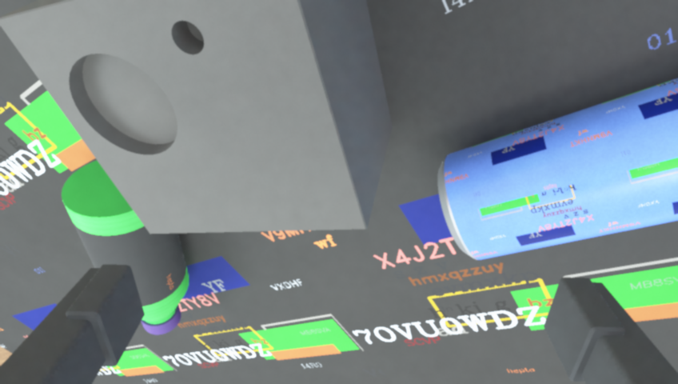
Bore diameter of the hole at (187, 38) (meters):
0.011
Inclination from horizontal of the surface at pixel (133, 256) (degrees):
37
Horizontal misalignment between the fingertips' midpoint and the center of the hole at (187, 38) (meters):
0.068
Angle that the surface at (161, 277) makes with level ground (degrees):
61
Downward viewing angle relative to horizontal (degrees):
47
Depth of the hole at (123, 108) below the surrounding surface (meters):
0.007
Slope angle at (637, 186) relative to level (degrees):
19
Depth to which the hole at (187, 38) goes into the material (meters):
0.010
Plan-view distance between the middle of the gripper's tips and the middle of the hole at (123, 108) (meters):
0.095
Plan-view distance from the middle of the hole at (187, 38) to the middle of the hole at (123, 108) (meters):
0.043
